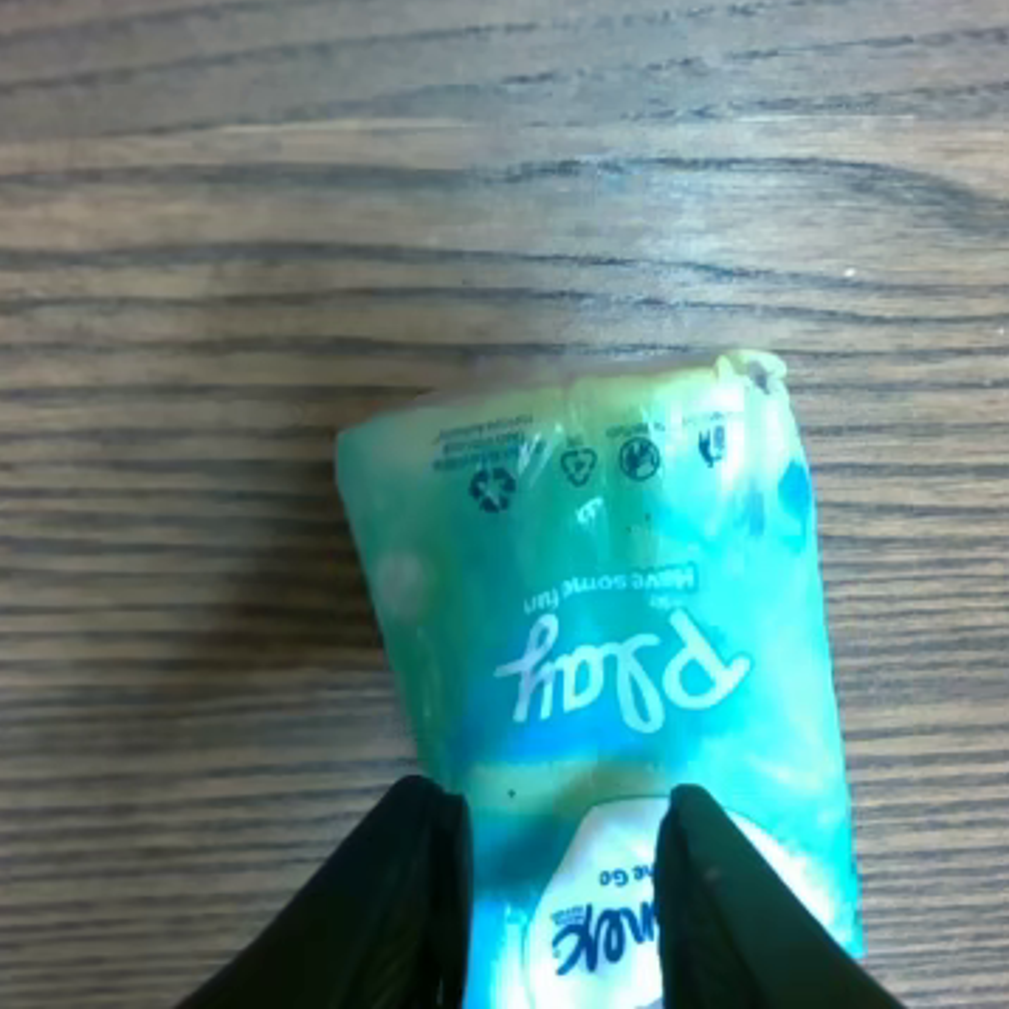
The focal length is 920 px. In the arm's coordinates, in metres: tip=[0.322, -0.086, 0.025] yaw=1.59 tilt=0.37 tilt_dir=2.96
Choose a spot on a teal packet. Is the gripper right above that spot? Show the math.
Teal packet: at (582, 511)
Where the gripper would land: (546, 828)
Offset right in the image ≈ 0.004 m
Offset up in the image ≈ 0.034 m
Image right, in the arm's axes = (cos(yaw), sin(yaw)) = (cos(1.59), sin(1.59)) = (-0.019, 1.000)
Image up, in the arm's axes = (-sin(yaw), cos(yaw)) = (-1.000, -0.019)
Move = offset right × image right + offset up × image up = 0.004 × (-0.019, 1.000) + 0.034 × (-1.000, -0.019) = (-0.034, 0.003) m
Goal = tip + move = (0.322, -0.086) + (-0.034, 0.003) = (0.288, -0.083) m
Distance to move = √((-0.034)² + 0.003²) = 0.034 m
Lined up (within 0.02 m)? 0.034 ≥ 0.02, so no
